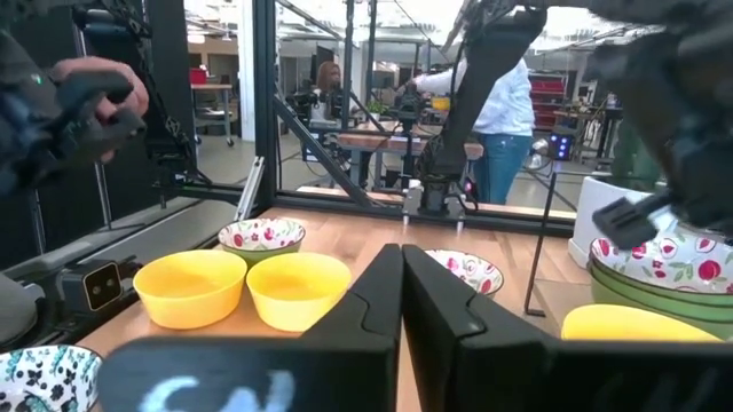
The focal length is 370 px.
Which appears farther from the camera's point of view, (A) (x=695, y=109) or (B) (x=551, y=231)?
(B) (x=551, y=231)

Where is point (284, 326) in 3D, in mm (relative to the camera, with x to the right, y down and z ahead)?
(-88, 136, 403)

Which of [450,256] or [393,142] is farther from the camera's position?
[393,142]

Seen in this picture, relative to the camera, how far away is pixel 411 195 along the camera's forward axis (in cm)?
76.1

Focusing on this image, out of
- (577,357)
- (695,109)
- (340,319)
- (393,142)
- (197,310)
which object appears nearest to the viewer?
(577,357)

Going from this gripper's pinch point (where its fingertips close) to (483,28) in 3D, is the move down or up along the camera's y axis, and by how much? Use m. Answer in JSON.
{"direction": "up", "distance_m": 0.249}

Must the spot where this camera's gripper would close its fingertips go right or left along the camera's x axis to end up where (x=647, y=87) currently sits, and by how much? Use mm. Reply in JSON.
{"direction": "right", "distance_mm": 206}

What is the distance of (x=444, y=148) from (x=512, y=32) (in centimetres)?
22.8

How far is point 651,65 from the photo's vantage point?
0.27 meters

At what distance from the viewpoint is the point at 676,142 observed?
287 millimetres

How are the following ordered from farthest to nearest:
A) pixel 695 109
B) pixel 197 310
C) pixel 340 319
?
pixel 197 310
pixel 695 109
pixel 340 319

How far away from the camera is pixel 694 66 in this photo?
0.25 m

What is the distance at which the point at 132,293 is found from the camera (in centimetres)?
44.8

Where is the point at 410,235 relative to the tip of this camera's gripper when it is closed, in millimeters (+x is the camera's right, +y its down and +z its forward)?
(76, 43, 592)

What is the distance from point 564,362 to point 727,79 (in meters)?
0.31

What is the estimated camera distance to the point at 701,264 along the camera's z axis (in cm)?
34.8

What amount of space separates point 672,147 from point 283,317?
15.24 inches

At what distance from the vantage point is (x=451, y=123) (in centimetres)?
62.5

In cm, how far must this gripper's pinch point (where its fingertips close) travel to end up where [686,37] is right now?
28.3

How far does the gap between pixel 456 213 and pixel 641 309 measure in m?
0.45

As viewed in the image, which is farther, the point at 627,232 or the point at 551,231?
the point at 551,231

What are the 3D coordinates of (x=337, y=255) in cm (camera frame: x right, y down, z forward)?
(-4.5, 8.6, 59.8)

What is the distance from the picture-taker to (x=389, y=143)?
1860 millimetres

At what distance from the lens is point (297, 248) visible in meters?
0.53

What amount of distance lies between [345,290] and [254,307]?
0.12 metres

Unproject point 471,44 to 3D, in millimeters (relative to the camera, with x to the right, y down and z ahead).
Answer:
(147, -221, 510)

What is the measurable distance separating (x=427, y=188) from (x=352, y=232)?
0.585 feet
